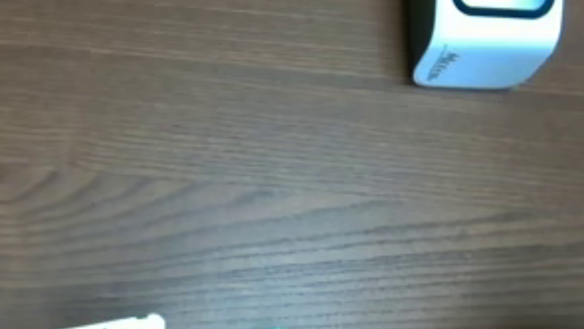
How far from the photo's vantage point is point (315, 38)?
49.2 cm

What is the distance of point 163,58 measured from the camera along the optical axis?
46.3cm

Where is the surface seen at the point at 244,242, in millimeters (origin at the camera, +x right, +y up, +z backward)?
(-33, -53, -433)

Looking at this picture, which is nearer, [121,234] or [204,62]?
[121,234]

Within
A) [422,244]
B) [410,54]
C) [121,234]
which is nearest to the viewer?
[121,234]

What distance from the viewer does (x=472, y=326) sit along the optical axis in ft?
1.467

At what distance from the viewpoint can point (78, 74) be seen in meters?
0.446

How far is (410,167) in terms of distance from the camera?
475mm

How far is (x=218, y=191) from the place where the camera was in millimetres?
441

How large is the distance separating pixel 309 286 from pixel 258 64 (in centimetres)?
16.4

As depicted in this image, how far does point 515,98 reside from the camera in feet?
1.675

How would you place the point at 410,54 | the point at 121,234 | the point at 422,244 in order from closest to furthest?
the point at 121,234, the point at 422,244, the point at 410,54

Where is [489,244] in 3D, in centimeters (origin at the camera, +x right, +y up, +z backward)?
(13.9, -5.8, -46.9)

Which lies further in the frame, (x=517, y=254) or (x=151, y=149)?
(x=517, y=254)

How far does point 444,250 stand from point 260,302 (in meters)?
0.136

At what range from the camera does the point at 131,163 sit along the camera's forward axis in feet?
1.424

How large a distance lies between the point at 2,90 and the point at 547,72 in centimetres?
40.3

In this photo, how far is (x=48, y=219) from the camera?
0.410 meters

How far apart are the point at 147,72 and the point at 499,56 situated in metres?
0.243

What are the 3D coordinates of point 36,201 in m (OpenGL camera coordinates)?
(-0.170, -0.024, -0.413)

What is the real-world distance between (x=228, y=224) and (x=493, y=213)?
0.192 m

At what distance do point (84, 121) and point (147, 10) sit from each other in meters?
0.097
